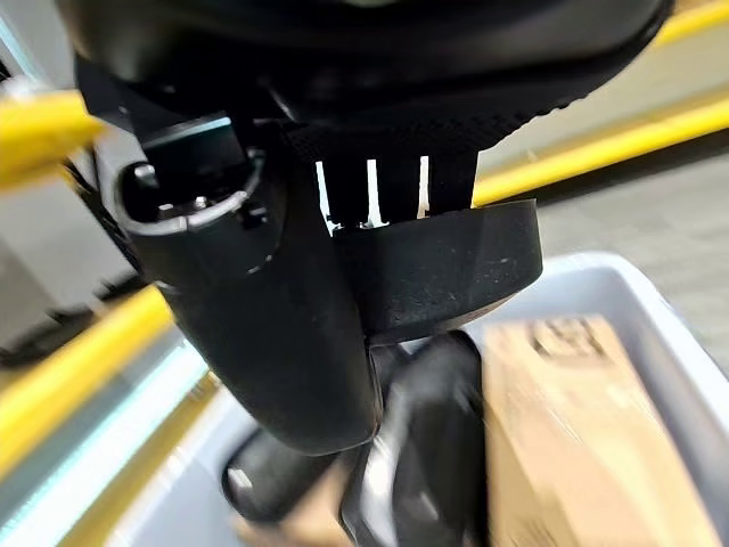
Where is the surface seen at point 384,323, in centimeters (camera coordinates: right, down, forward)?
(0.5, 0.9, 8.2)

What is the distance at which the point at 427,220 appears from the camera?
80 mm

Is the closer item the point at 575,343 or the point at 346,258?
the point at 346,258

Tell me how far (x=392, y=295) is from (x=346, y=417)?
0.099 ft

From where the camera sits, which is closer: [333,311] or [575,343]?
[333,311]

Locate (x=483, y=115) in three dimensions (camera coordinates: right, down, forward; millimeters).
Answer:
(21, -30, 61)

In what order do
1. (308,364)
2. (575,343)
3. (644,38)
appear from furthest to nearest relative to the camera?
(575,343), (308,364), (644,38)

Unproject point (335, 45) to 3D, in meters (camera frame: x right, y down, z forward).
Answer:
(-0.004, -0.032, 0.047)

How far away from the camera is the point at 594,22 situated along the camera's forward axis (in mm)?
44

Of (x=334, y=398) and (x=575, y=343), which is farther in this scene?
(x=575, y=343)

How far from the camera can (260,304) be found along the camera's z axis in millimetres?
63

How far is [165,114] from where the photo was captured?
5.5 cm

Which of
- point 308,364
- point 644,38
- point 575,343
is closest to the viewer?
point 644,38

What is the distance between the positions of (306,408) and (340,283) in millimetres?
28

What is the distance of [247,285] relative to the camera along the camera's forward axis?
2.38 inches

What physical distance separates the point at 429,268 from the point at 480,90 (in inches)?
1.50

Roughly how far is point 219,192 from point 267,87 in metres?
0.018

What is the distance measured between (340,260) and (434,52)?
4.1 cm

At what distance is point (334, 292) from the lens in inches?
2.78

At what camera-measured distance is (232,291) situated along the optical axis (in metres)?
0.061

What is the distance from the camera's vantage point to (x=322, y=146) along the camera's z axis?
6.9 centimetres

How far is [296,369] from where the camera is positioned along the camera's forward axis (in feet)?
0.231
